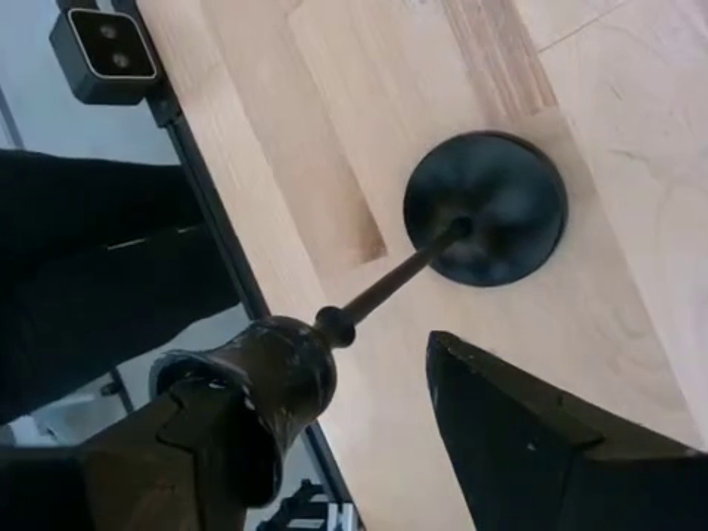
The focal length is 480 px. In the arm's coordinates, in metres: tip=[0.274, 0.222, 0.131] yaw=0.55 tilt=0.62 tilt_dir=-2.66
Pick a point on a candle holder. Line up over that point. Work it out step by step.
Candle holder: pixel (483, 210)
Spot straight below the gripper: (489, 239)
Offset right in the picture ≈ -0.004 m
Offset up in the picture ≈ 0.012 m
Picture right, in the arm's axes = (cos(yaw), sin(yaw)) = (cos(0.55), sin(0.55)) = (0.853, 0.523)
Picture up, in the arm's axes = (-sin(yaw), cos(yaw)) = (-0.523, 0.853)
Move = offset right × picture right + offset up × picture up = -0.004 × (0.853, 0.523) + 0.012 × (-0.523, 0.853) = (-0.010, 0.008) m
Goal = tip + move = (0.274, 0.222) + (-0.010, 0.008) = (0.264, 0.230) m
Distance to move = √((-0.010)² + 0.008²) = 0.013 m
Lined up already (within 0.02 m)? 0.013 < 0.02, so yes
